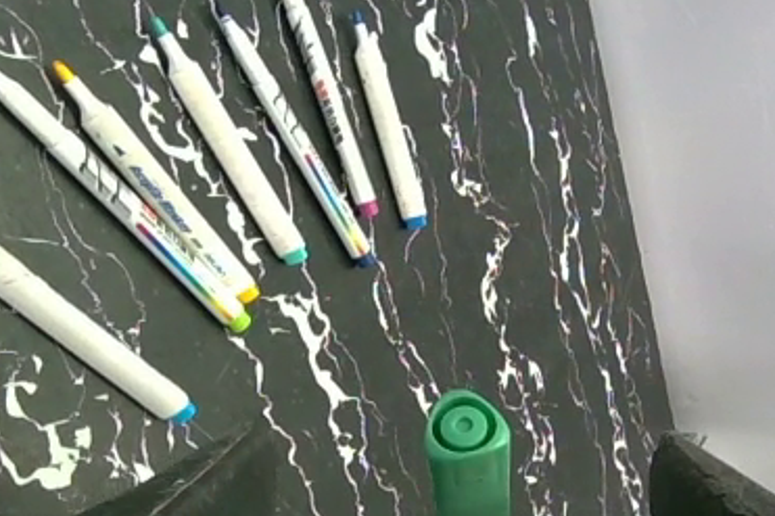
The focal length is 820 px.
[request] Which sideways direction should the gripper take to line up with the white pen barrel at (49, 312)?
[reply] Left.
[request] The teal-capped pen at (466, 429) needs to end up where the white pen barrel at (49, 312) is; how far left/right, up/down and forward/back should it go by the camera's axes?
[reply] Left by 13.7cm / up by 2.2cm / forward by 15.0cm.
